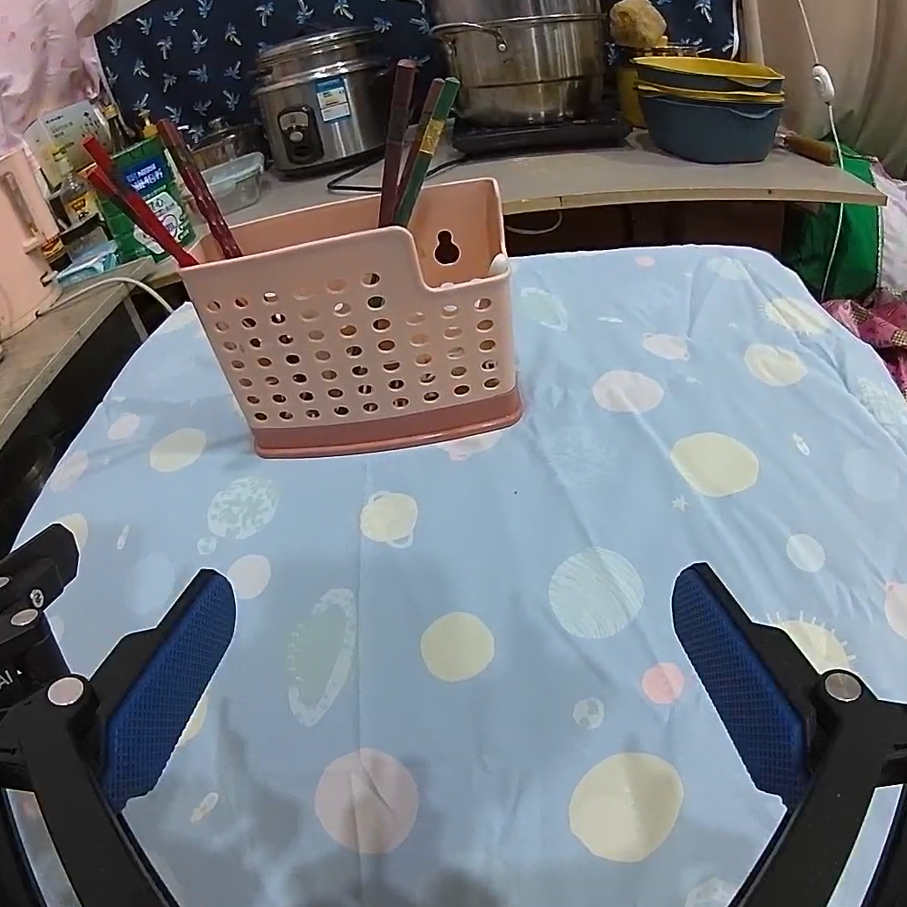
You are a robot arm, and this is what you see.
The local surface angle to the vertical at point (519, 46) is 6°.
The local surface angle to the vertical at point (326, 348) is 1°.
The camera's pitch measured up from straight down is 46°.
